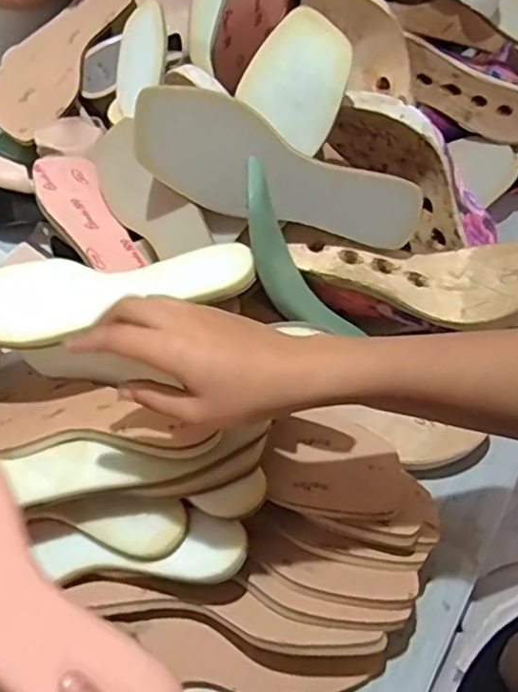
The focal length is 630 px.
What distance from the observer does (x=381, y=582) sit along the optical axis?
462 millimetres

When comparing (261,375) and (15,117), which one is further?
(15,117)

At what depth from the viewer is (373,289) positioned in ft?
1.716

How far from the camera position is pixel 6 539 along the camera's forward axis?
370mm

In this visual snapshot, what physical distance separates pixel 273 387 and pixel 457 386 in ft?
0.345

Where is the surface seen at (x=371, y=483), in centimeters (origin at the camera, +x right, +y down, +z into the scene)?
(8.2, 9.8, 47.3)

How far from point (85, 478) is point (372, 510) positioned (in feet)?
0.676

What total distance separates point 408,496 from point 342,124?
320 mm

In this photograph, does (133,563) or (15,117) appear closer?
(133,563)

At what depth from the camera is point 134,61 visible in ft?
1.961

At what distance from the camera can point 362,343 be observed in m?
0.367

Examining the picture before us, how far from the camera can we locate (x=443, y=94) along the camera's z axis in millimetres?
642

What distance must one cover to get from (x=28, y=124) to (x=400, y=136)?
38.2 cm

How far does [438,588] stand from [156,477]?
239mm

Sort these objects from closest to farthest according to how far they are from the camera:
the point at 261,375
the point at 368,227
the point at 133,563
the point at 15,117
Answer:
1. the point at 261,375
2. the point at 133,563
3. the point at 368,227
4. the point at 15,117

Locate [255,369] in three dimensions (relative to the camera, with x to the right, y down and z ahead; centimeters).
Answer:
(-0.2, 1.2, 34.9)

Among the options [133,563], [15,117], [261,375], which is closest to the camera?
[261,375]

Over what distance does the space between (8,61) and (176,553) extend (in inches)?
20.89

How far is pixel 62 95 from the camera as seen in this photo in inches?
25.67

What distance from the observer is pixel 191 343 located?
34.8 cm

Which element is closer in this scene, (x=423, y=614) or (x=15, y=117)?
(x=423, y=614)

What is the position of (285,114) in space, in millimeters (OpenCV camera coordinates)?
(22, -192, 505)

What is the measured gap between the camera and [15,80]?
0.642 meters
